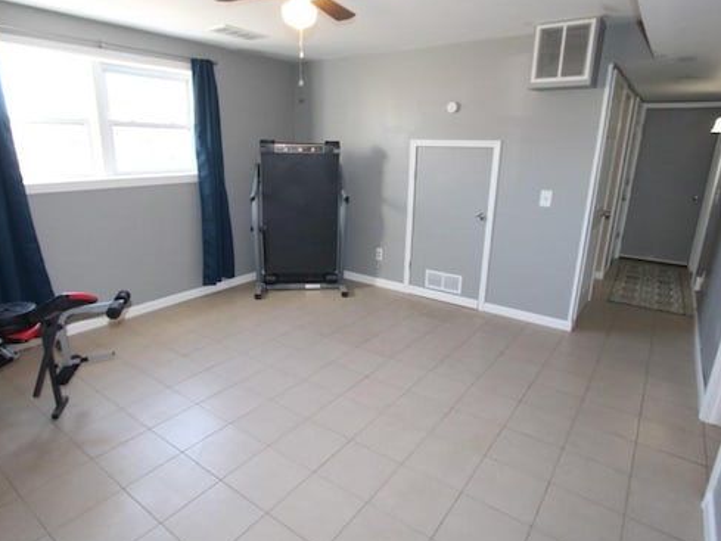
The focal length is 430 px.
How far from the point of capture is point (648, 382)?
3087mm

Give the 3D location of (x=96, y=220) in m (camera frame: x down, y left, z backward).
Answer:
(-0.42, 2.20, -3.54)

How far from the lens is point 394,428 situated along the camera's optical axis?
2.47 m

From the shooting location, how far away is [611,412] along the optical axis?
2712mm

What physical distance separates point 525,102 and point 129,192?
3495 mm

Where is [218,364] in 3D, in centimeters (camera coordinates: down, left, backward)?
(69, 103, -311)

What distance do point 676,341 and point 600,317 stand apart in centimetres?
62

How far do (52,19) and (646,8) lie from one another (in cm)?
378

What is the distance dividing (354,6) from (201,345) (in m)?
2.70

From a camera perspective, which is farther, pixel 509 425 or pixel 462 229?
pixel 462 229

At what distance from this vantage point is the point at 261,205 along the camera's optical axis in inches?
178

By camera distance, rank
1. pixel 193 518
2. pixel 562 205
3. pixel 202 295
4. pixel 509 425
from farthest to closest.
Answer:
pixel 202 295 → pixel 562 205 → pixel 509 425 → pixel 193 518

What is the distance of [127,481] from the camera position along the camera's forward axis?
6.56 ft

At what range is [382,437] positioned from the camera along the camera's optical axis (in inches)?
94.1

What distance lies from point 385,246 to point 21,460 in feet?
11.9

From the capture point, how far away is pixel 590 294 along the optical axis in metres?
4.89

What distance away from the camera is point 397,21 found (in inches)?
128

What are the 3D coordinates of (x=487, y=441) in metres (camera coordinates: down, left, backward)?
(0.93, -0.68, -2.38)

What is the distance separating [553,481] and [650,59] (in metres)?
3.05

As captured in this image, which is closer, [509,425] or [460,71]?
[509,425]

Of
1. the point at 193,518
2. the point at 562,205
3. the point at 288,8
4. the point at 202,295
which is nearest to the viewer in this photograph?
the point at 193,518

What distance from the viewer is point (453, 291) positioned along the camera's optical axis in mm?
4501

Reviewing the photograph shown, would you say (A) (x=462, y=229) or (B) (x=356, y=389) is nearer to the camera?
(B) (x=356, y=389)
